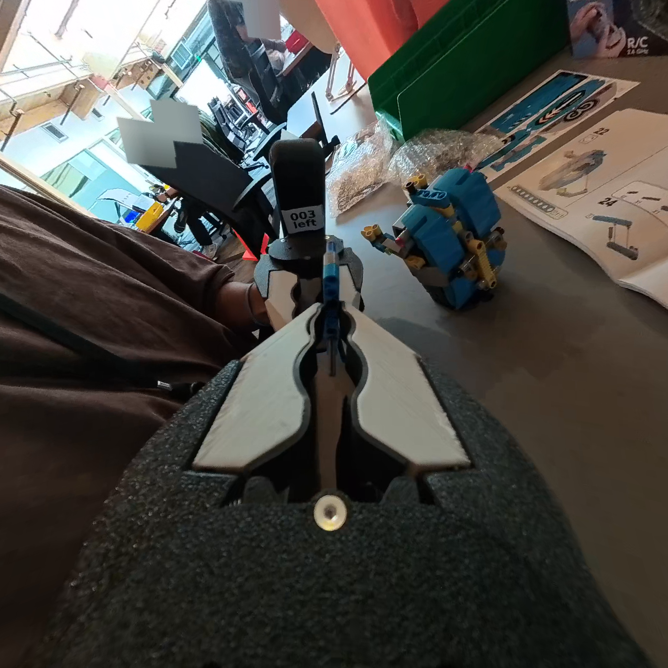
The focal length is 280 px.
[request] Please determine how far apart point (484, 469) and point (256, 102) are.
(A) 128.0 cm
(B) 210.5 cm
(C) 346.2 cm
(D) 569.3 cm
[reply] C
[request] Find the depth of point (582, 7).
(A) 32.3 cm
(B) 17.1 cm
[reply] A
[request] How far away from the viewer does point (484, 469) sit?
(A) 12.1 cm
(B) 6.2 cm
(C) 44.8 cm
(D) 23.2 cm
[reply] B
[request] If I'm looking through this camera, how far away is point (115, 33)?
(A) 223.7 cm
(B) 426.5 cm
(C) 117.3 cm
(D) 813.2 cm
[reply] B
